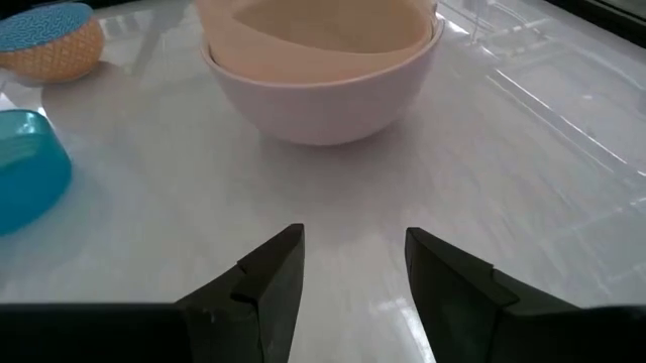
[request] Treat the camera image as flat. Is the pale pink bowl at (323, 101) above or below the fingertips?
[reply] above
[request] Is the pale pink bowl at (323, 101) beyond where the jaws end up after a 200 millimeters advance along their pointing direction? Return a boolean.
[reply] false
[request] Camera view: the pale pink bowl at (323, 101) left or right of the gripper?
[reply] left
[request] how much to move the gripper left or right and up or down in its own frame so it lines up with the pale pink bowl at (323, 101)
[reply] left: 11 millimeters / up: 31 millimeters
